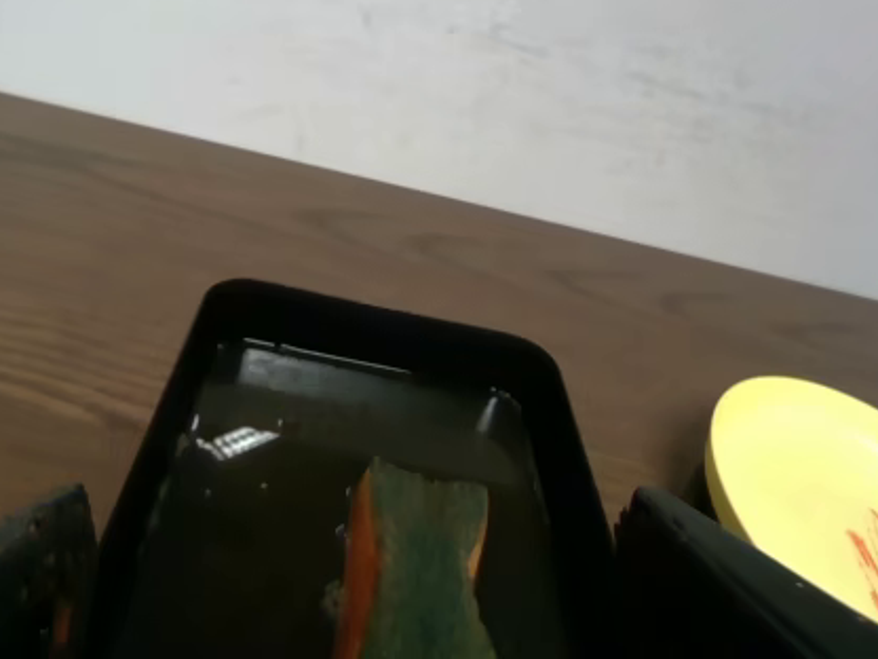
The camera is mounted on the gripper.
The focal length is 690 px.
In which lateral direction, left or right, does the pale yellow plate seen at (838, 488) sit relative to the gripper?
Right.
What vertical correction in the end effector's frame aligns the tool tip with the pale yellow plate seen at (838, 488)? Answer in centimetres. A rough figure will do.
Down 18 cm.
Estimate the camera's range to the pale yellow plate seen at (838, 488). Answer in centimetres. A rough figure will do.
35 cm.
